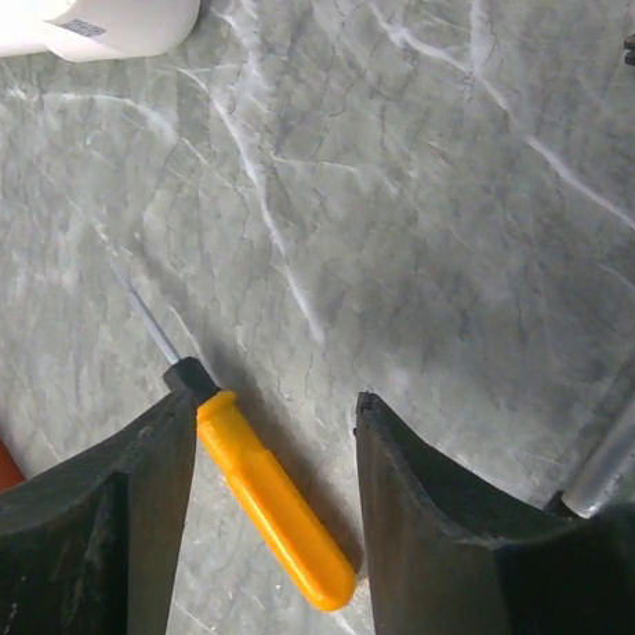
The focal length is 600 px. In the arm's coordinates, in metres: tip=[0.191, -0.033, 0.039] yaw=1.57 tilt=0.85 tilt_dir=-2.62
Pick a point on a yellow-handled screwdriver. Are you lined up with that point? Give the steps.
Yellow-handled screwdriver: at (297, 537)
Spot straight below the gripper: (336, 375)
Error right in the picture: about -0.006 m
Error up in the picture: about -0.048 m
Picture right, in the arm's axes = (cos(yaw), sin(yaw)) = (cos(1.57), sin(1.57)) = (0.001, 1.000)
Picture up, in the arm's axes = (-sin(yaw), cos(yaw)) = (-1.000, 0.001)
Move = error right * picture right + error up * picture up = -0.006 * (0.001, 1.000) + (-0.048) * (-1.000, 0.001) = (0.048, -0.006) m
Target = tip + move = (0.191, -0.033) + (0.048, -0.006) = (0.239, -0.039) m
Distance to move = sqrt(0.048^2 + (-0.006)^2) = 0.048 m
Lined up (within 0.02 m)? 0.048 >= 0.02, so no
